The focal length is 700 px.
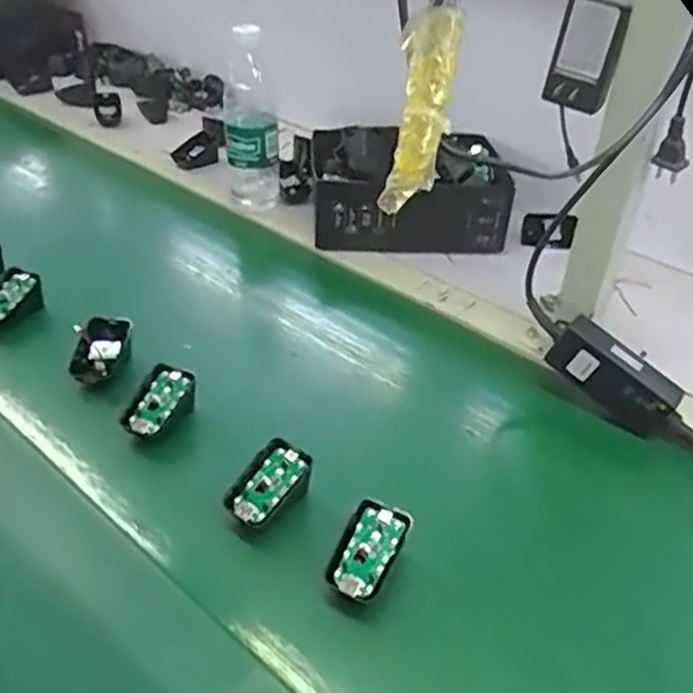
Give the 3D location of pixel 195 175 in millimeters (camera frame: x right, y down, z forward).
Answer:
(-228, -257, 1061)

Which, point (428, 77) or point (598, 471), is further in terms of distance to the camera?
point (598, 471)

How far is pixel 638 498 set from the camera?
63.1 cm

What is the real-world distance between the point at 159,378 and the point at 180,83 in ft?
2.94

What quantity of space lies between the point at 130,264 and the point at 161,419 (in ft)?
2.80

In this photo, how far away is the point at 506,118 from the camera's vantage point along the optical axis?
4.185ft

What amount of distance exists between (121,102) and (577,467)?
98.3 cm

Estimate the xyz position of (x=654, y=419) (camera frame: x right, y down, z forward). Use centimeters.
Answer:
(27.2, 6.4, 61.8)

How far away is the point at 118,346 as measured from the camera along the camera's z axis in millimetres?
686

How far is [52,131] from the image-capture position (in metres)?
1.17

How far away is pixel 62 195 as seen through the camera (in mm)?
1272

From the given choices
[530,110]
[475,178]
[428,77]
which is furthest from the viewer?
[530,110]

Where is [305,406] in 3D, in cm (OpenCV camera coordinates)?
(-3.9, 5.7, 67.0)

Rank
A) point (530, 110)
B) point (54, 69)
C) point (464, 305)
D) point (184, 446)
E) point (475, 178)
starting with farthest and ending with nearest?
point (54, 69) → point (530, 110) → point (475, 178) → point (464, 305) → point (184, 446)

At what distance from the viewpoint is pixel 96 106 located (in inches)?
47.87

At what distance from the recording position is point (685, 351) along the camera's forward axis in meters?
0.74

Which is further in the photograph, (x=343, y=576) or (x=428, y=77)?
(x=343, y=576)

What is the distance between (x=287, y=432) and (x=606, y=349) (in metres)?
0.30

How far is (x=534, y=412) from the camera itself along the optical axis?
0.69 metres

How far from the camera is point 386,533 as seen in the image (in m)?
0.51

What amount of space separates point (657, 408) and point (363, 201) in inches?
15.95

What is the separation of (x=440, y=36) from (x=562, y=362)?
45.2 cm

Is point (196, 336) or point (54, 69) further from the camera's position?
point (54, 69)
